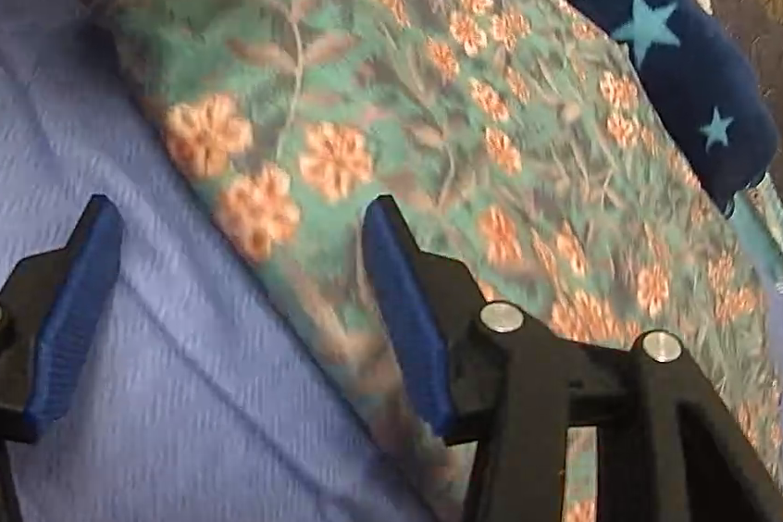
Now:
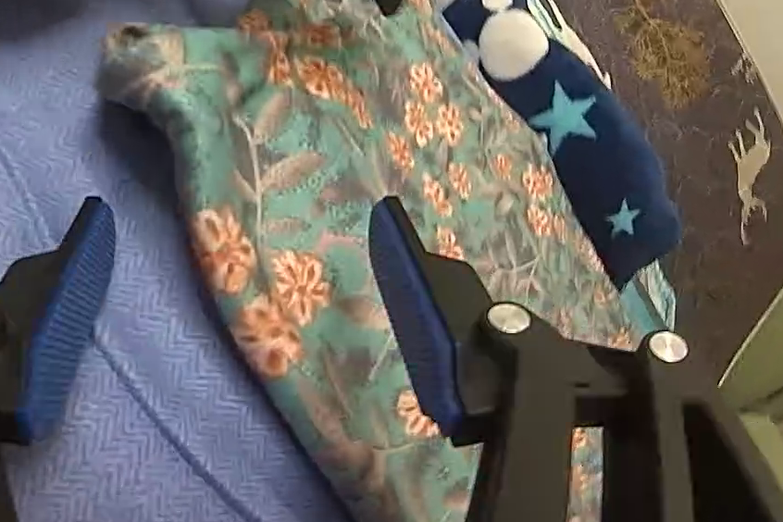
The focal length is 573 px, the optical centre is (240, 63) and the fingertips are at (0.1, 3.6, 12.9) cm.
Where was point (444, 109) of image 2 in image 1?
[498, 20]
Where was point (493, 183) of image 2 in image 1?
[552, 95]
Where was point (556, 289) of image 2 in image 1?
[646, 202]
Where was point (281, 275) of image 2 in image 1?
[315, 145]
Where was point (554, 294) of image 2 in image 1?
[641, 208]
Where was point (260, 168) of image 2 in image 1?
[302, 42]
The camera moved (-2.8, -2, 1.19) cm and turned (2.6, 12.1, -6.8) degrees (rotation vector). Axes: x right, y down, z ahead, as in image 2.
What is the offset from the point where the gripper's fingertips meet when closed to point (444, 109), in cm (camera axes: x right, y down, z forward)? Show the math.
In image 1: (498, 20)
Lens distortion: too large to triangulate
Depth by eye ≈ 26.7 cm
Right of the camera ≈ 10.0 cm
Down from the camera ≈ 2.3 cm
Offset = (right, down, depth) − fingertips = (10.0, 2.3, 26.7) − (0.1, 3.6, 12.9) = (9.9, -1.3, 13.8) cm
Between the fingers? no
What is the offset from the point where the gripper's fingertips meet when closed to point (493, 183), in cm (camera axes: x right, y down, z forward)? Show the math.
In image 1: (552, 95)
Lens distortion: too large to triangulate
Depth by eye ≈ 26.8 cm
Right of the camera ≈ 13.0 cm
Down from the camera ≈ 6.2 cm
Offset = (right, down, depth) − fingertips = (13.0, 6.2, 26.8) − (0.1, 3.6, 12.9) = (12.9, 2.6, 13.9) cm
Between the fingers? no
